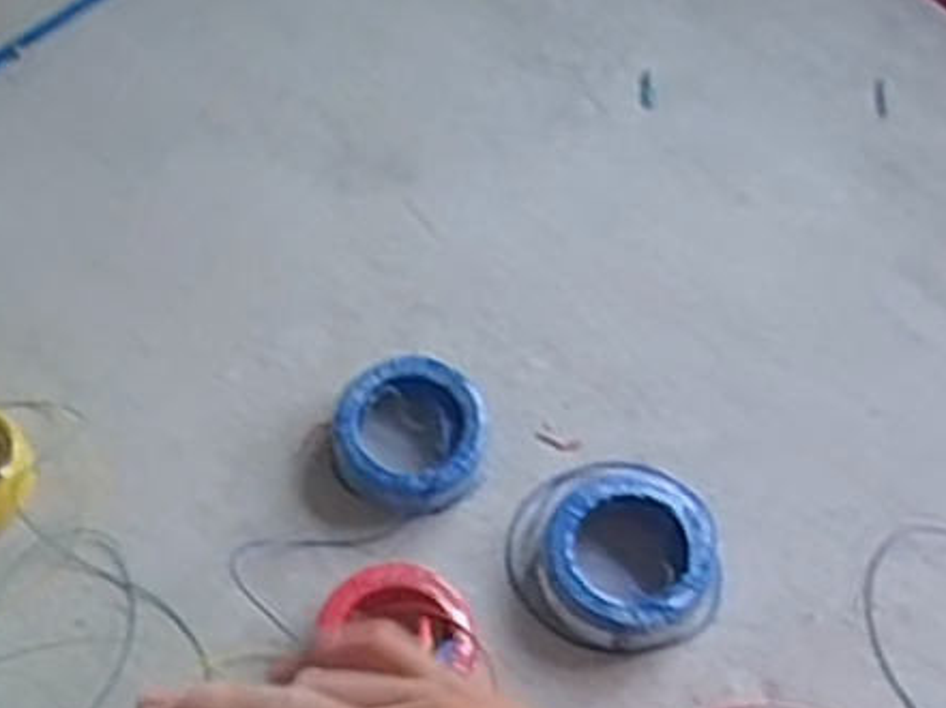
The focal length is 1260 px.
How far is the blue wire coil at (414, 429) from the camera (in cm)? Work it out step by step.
Opposite edges: (408, 354), (408, 519)
True size ≈ 21.4 cm
Apparent size = 519 - 354 = 165 px
Depth = focal length × true size / apparent size = 1260 × 21.4 / 165 = 163.4 cm
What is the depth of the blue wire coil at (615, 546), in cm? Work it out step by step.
Opposite edges: (506, 557), (721, 557)
True size ≈ 27.3 cm
Apparent size = 721 - 506 = 215 px
Depth = focal length × true size / apparent size = 1260 × 27.3 / 215 = 160.0 cm
